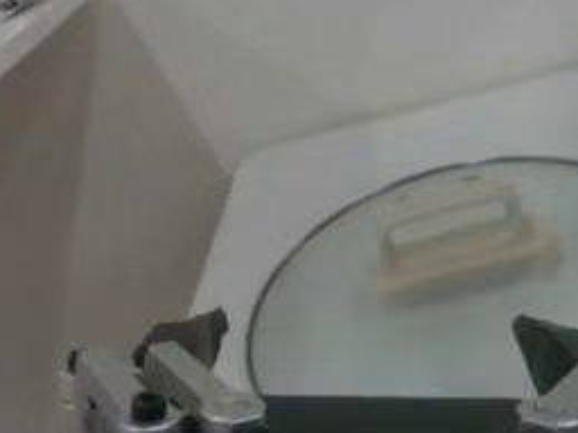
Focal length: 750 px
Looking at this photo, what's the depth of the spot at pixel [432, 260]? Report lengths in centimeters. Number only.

44.3

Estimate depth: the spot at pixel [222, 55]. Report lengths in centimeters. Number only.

67.9

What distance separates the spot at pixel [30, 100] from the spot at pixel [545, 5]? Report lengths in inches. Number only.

19.2

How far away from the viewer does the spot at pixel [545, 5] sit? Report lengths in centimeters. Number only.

61.6

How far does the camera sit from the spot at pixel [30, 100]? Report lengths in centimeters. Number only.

72.8

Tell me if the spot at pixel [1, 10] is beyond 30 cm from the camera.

Yep

